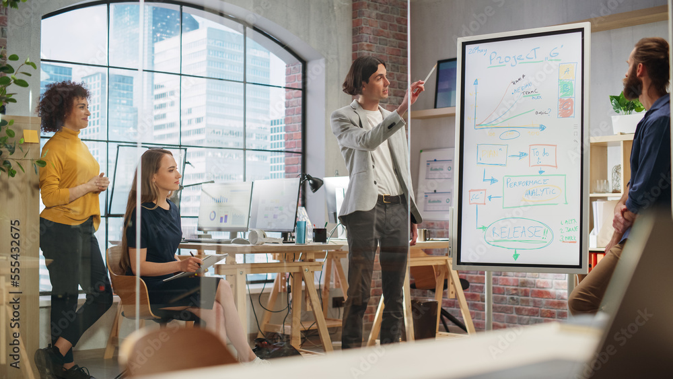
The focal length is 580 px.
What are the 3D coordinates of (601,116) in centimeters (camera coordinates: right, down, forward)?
(193, -53, 422)

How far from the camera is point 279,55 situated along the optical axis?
368cm

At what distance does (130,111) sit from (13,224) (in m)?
0.86

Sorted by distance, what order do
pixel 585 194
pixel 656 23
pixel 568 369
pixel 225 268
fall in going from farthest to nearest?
1. pixel 656 23
2. pixel 225 268
3. pixel 585 194
4. pixel 568 369

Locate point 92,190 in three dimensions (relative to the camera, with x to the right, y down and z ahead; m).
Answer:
(-1.34, 0.01, 3.18)

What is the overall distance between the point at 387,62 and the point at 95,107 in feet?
6.41

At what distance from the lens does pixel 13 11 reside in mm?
3152

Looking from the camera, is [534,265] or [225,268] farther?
[225,268]

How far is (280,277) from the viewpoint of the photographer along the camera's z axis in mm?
3484

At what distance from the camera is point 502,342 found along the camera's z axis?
0.38 meters

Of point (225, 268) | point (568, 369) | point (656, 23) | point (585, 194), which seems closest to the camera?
point (568, 369)

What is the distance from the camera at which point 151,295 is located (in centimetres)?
298

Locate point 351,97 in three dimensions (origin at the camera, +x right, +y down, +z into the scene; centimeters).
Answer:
(9, -57, 360)

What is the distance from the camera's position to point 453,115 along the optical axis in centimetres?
402

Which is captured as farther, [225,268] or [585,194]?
[225,268]

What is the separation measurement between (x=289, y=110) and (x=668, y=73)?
81.6 inches

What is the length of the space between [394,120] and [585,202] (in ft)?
3.50

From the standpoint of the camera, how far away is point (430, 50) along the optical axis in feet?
14.1

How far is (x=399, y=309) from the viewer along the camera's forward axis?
3.62 meters

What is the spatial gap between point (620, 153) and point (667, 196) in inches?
77.0

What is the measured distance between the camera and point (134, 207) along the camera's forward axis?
311cm

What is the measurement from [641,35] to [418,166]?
1.84 meters

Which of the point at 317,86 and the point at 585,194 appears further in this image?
the point at 317,86
